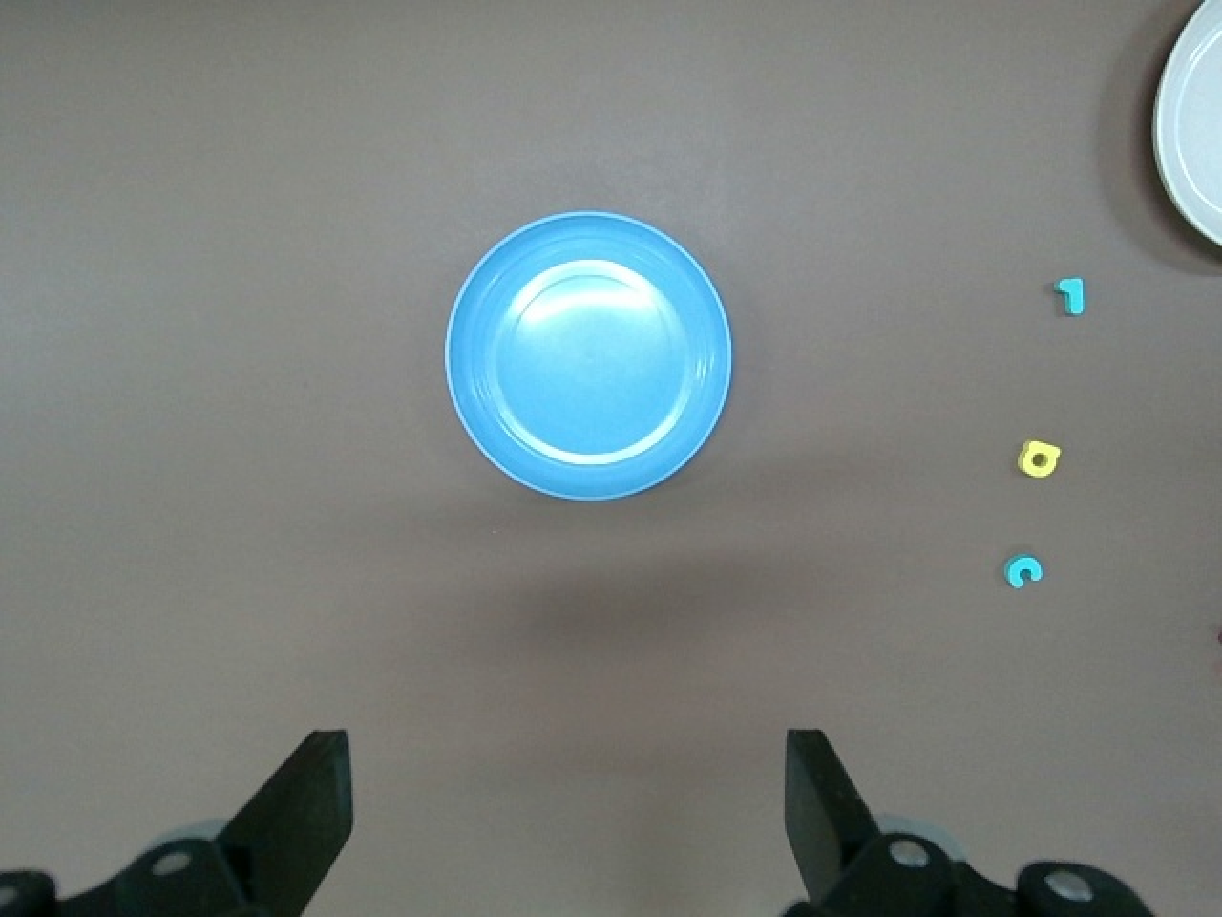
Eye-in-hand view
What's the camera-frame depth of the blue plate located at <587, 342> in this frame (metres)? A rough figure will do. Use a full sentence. Seen from the camera, the blue plate located at <587, 342> lies at a depth of 0.53 m.
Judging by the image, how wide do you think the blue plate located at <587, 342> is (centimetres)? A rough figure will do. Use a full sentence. Measured across, the blue plate located at <587, 342> comes to 20 cm.
